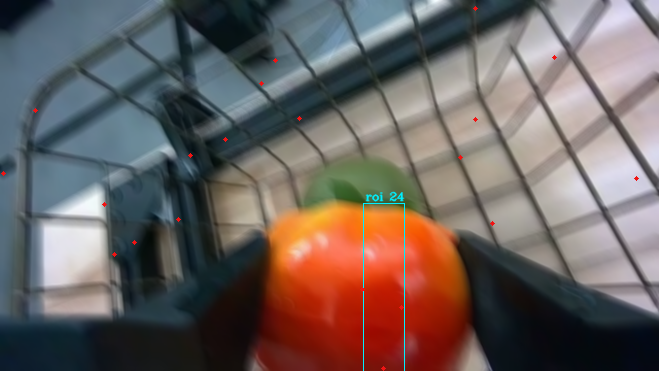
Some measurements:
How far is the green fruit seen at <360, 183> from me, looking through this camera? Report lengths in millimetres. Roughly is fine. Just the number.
160
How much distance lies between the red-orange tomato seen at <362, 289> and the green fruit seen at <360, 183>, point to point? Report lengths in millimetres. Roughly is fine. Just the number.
83
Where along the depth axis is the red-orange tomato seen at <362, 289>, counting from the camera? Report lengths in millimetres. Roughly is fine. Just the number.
82
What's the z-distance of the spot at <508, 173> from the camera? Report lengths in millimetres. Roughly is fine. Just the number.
175
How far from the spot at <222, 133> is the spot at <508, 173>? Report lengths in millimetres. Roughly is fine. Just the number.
175
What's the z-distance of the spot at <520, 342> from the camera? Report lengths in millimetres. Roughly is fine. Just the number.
75
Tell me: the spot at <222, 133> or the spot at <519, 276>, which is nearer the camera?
spot at <519, 276>
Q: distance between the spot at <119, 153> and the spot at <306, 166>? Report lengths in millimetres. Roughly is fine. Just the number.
1529
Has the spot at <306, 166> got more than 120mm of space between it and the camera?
Yes
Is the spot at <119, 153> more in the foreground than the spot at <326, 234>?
No
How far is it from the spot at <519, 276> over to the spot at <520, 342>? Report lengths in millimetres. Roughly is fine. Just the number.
15
